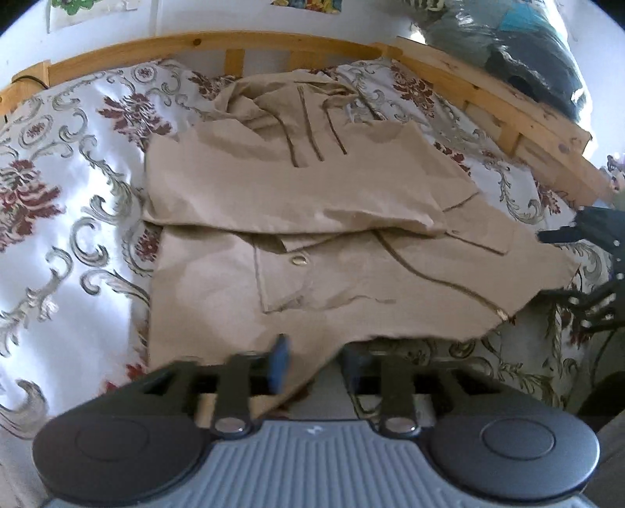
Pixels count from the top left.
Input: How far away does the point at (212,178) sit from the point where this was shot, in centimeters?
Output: I'd say 38.1 cm.
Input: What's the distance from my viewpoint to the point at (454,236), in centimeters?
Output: Looks like 38.9 cm.
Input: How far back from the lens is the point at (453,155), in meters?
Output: 0.557 m.
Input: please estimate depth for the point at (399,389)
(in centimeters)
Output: Looks like 7.6 cm.
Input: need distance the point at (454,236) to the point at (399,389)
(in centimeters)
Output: Around 37.0 cm.
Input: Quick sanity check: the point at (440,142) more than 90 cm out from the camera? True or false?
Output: false
